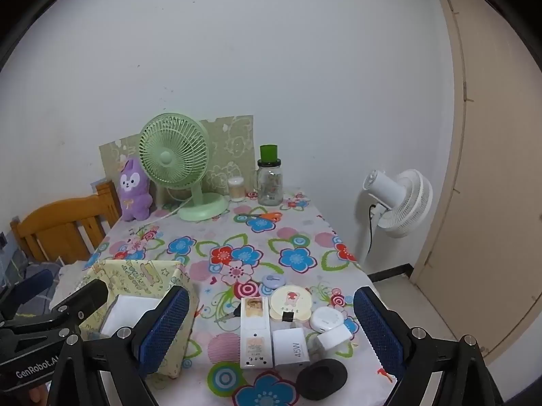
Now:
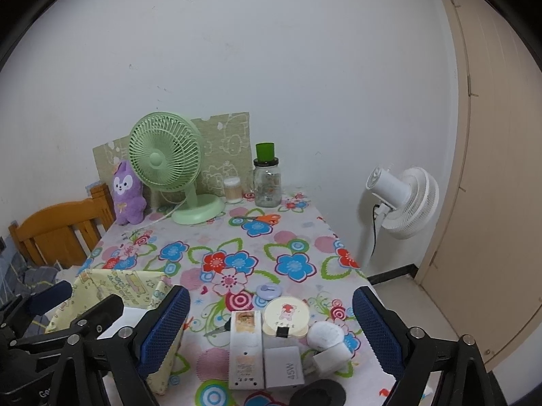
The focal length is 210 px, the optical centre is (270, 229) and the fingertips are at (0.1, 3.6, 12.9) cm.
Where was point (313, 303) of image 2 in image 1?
[315, 291]
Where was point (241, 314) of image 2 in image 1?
[250, 300]
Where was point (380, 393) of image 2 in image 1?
[378, 372]
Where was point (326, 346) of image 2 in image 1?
[328, 328]
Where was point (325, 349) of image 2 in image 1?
[327, 331]
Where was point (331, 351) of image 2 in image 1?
[332, 333]
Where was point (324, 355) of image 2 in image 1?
[326, 336]
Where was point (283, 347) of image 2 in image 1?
[290, 329]
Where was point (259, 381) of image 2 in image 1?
[268, 360]
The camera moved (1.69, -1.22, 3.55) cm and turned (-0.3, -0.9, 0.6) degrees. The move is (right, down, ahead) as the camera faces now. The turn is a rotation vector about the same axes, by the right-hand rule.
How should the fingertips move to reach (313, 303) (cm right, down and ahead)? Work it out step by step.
In image 1: (315, 291)
Lens distortion: too large to triangulate
Estimated depth ≈ 33.0 cm
Right of the camera ≈ 7.2 cm
Down from the camera ≈ 12.2 cm
Offset = (right, down, depth) - fingertips = (7.2, 12.2, 33.0) - (0.1, 3.6, 12.9) = (7.1, 8.6, 20.1) cm
Between the fingers? no
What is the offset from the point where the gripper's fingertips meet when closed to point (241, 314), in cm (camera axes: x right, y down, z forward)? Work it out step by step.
In image 1: (250, 300)
Lens distortion: too large to triangulate
Estimated depth ≈ 29.2 cm
Right of the camera ≈ -4.3 cm
Down from the camera ≈ 12.6 cm
Offset = (right, down, depth) - fingertips = (-4.3, 12.6, 29.2) - (0.1, 3.6, 12.9) = (-4.4, 9.0, 16.3) cm
Between the fingers? no
